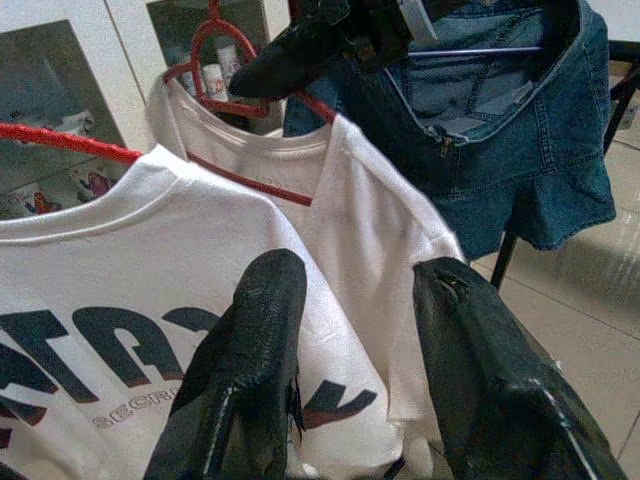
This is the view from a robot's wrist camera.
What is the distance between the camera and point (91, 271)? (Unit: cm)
About 25.4 cm from the camera.
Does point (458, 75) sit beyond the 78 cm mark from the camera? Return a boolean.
False
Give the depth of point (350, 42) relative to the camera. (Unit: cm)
Maybe 23.8 cm.
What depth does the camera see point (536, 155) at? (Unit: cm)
It's 52.7 cm away.
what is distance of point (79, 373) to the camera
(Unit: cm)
That's 31.3 cm.
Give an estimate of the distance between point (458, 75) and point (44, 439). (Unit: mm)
556 mm
